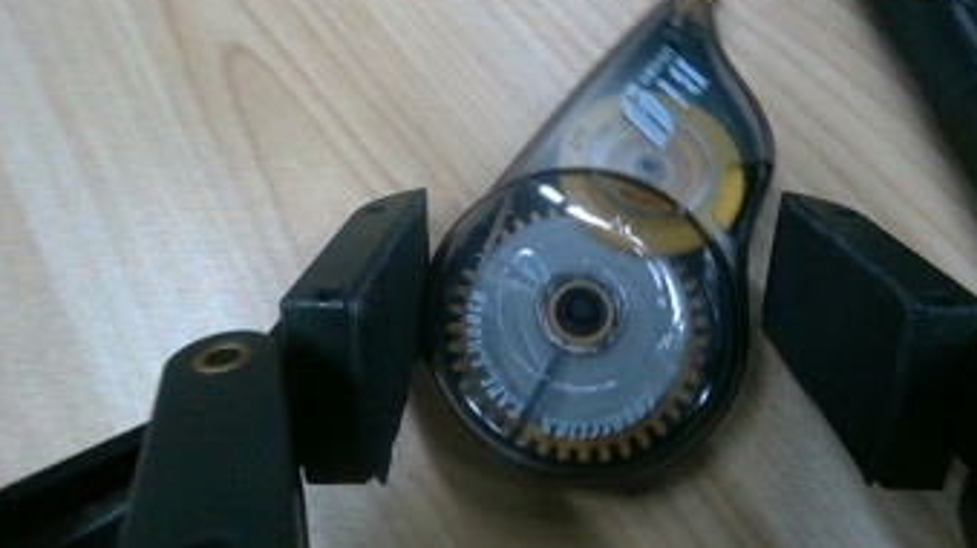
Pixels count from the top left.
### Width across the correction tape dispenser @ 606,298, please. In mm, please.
41 mm

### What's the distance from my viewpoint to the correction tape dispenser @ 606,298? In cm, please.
8.2 cm

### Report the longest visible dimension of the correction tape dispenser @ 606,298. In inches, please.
2.5 in

